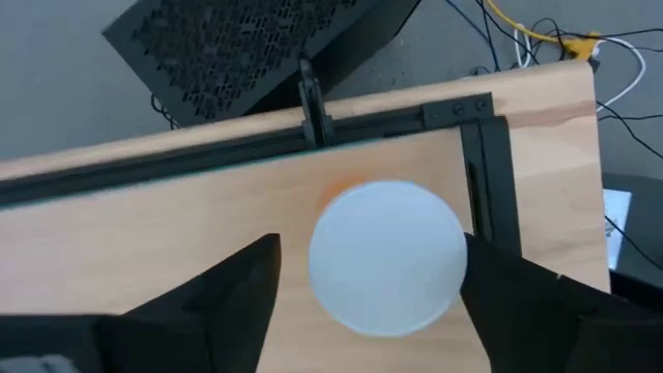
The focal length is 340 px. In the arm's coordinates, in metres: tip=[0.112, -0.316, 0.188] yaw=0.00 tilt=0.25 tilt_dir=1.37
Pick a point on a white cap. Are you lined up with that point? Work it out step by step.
White cap: at (387, 255)
Spot straight below the gripper: (365, 244)
Offset right in the image ≈ 0.002 m
Offset up in the image ≈ 0.003 m
Image right, in the arm's axes = (cos(yaw), sin(yaw)) = (cos(0.00), sin(0.00)) = (1.000, 0.000)
Image up, in the arm's axes = (-sin(yaw), cos(yaw)) = (0.000, 1.000)
Move = offset right × image right + offset up × image up = 0.002 × (1.000, 0.000) + 0.003 × (0.000, 1.000) = (0.002, 0.003) m
New position = tip + move = (0.112, -0.316) + (0.002, 0.003) = (0.114, -0.313) m
Length of the move = √(0.002² + 0.003²) = 0.004 m
Lined up (within 0.02 m)? 0.004 < 0.02, so yes
